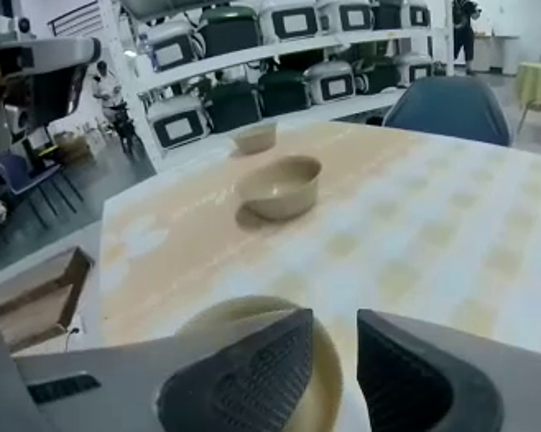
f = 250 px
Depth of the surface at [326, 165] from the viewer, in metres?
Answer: It's about 0.424 metres away.
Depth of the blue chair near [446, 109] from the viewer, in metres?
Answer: It's about 0.659 metres away.
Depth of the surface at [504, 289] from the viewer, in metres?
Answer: It's about 0.143 metres away.
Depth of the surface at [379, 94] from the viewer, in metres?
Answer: It's about 1.422 metres away.
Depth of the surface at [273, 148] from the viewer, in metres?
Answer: It's about 0.573 metres away.
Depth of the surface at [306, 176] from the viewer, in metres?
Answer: It's about 0.355 metres away.
